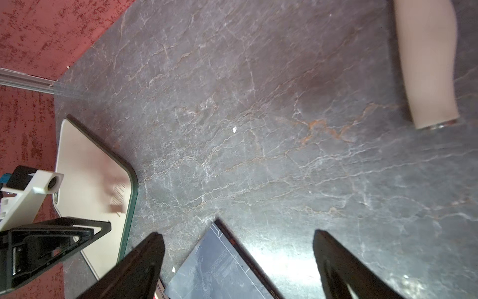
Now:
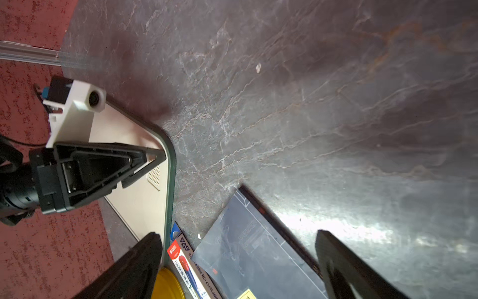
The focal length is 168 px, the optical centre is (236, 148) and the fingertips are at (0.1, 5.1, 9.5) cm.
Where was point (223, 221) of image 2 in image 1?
[198, 252]
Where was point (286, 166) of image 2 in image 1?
[251, 204]
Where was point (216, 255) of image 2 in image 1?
[189, 286]
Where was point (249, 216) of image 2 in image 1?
[221, 246]
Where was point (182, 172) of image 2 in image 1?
[165, 205]
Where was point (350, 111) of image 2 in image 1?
[292, 167]
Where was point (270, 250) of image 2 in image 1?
[237, 278]
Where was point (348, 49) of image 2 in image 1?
[290, 128]
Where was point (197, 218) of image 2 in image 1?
[174, 250]
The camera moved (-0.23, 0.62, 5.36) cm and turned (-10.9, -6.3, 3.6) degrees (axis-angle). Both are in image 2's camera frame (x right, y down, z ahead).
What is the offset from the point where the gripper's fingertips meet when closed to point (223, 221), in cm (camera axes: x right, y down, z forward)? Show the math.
Match in image 1: (198, 252)
Lens distortion: small
Corrected for the turn = (198, 252) rotated by (10.9, 6.3, -3.6) degrees = (225, 212)
Shift in y = 212 - 221 = -9 px, too small to triangulate
Estimated depth ~ 21.6 cm
Right of the camera ~ -1.6 cm
Down from the camera ~ 8.8 cm
Offset = (right, down, depth) - fingertips = (-1.6, 8.8, 21.6) - (0.1, 5.1, 9.5) = (-1.7, 3.7, 12.1) cm
Would closing now pinch that exact spot? no
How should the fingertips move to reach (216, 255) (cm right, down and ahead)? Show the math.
Match in image 1: (189, 286)
Lens distortion: small, but non-square pixels can throw off triangulation
Estimated depth ~ 23.0 cm
Right of the camera ~ -2.6 cm
Down from the camera ~ 13.7 cm
Offset = (right, down, depth) - fingertips = (-2.6, 13.7, 23.0) - (0.1, 5.1, 9.5) = (-2.7, 8.6, 13.5) cm
Would closing now pinch that exact spot? no
